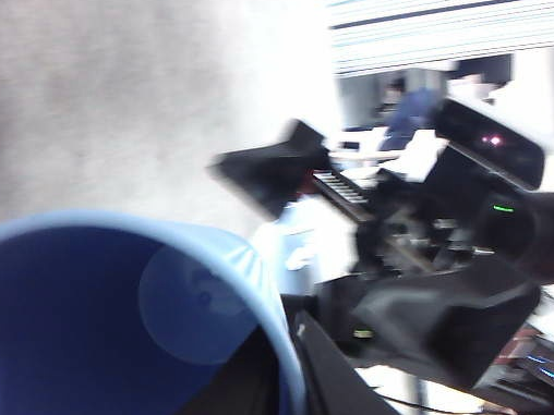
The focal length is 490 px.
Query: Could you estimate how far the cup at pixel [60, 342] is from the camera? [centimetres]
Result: Around 14.3 cm.
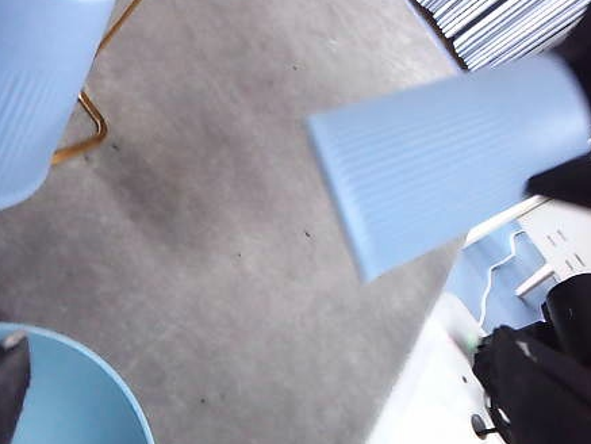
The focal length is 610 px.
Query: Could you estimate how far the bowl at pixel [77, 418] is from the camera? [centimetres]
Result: Around 25.5 cm.
